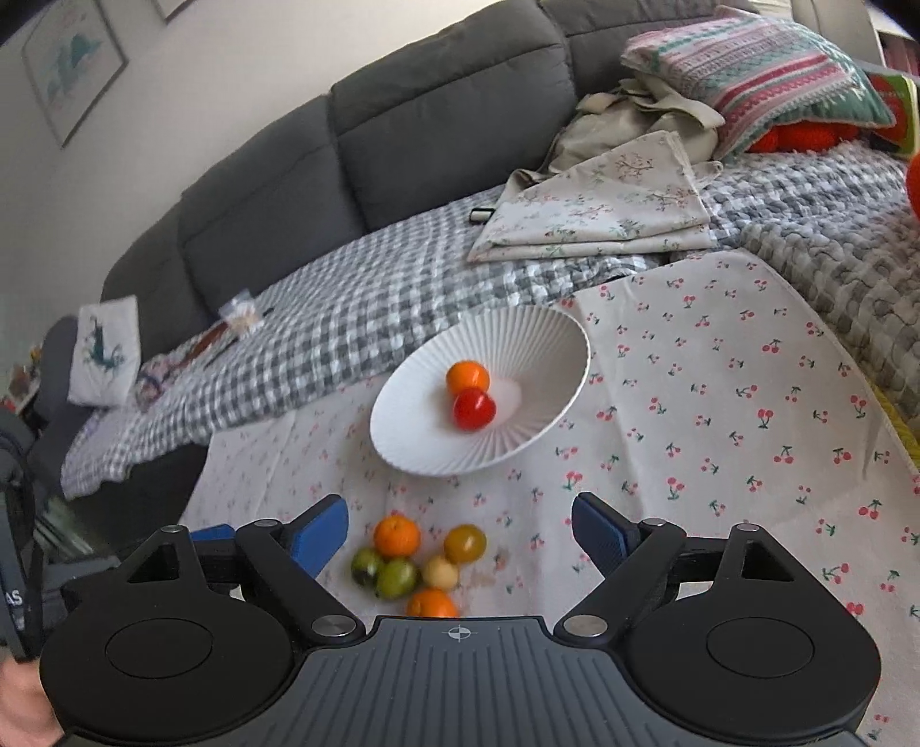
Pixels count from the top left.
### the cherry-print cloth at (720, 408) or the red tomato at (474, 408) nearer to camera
It's the cherry-print cloth.

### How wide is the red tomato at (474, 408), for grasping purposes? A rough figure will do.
4 cm, roughly.

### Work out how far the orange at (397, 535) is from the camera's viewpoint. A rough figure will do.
31 cm or so.

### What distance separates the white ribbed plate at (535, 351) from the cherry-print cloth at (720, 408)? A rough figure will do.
About 19 cm, straight-line.

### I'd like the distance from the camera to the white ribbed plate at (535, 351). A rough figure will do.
The depth is 41 cm.

